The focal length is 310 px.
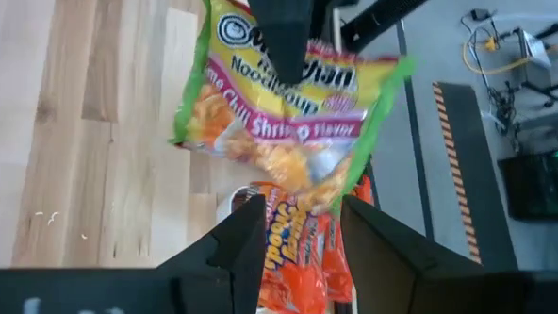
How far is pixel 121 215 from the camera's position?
362 millimetres

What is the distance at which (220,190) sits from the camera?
0.43m

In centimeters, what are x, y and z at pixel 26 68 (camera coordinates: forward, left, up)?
(34.5, 29.2, 10.3)

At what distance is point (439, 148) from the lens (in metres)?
2.05

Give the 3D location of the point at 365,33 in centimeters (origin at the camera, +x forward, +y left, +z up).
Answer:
(148.3, -42.1, 60.3)

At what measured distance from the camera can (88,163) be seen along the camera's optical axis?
356 mm

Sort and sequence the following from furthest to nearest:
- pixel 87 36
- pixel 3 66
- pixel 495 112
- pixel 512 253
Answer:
1. pixel 495 112
2. pixel 512 253
3. pixel 87 36
4. pixel 3 66

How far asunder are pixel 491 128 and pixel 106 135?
9.118 feet

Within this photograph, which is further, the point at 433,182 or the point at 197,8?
the point at 433,182

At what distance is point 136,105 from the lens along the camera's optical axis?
1.293ft

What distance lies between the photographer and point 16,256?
309mm

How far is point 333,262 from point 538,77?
3.25 metres

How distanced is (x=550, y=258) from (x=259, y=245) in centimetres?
323.3

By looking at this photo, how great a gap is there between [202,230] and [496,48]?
315.9 centimetres

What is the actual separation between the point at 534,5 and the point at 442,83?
6.253 feet

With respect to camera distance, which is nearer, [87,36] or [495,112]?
[87,36]

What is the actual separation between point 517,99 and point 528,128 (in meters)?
0.29

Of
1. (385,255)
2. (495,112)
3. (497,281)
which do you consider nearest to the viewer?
(497,281)

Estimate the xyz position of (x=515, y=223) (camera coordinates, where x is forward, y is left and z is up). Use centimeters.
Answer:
(225.5, -176.1, -50.0)

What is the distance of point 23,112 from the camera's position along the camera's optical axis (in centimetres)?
33.5

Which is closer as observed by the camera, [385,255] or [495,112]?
[385,255]

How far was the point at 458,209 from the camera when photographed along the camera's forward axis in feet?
6.61

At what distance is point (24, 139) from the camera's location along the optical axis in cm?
33.1
